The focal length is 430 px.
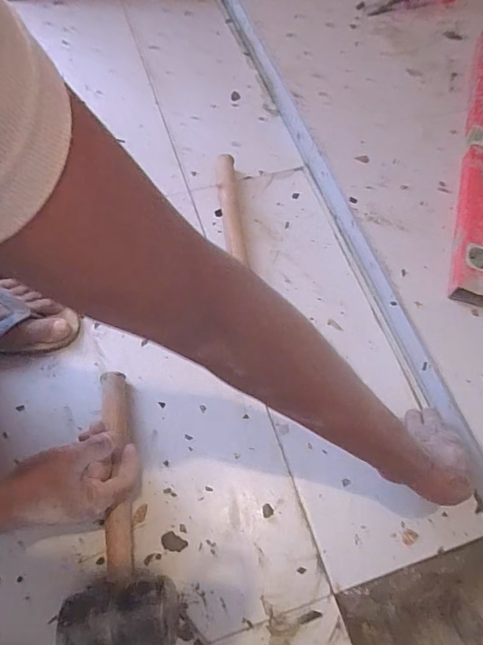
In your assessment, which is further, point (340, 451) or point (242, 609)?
point (340, 451)

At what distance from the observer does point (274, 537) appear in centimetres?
45.3

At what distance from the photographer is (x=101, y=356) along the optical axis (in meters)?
0.565

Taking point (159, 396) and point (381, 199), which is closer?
point (159, 396)

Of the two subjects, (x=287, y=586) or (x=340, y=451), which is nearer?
(x=287, y=586)

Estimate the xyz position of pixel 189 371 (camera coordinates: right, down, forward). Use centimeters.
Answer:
(-6.7, 6.5, 55.2)

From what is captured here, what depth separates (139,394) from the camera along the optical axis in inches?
21.15

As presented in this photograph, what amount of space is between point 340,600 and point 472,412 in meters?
0.255

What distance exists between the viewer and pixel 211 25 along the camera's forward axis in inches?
36.83

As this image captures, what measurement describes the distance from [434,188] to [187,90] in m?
0.498

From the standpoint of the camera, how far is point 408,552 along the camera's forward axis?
1.458ft

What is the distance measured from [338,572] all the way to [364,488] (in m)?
0.097

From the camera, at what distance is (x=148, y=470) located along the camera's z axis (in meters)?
0.489

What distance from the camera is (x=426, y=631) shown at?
42.1cm

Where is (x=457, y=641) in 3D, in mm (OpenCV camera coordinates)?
(231, 340, 414)

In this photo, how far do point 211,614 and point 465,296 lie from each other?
47.7 cm

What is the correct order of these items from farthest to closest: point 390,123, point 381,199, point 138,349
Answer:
1. point 390,123
2. point 381,199
3. point 138,349

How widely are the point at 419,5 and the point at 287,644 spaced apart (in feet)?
3.550

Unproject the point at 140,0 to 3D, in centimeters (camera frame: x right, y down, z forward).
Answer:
(-21.1, -66.7, 97.4)

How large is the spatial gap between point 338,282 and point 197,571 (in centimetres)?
41.8

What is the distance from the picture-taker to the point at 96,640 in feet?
1.155

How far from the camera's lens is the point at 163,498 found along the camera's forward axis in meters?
0.475

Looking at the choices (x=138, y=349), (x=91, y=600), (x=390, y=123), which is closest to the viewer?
(x=91, y=600)
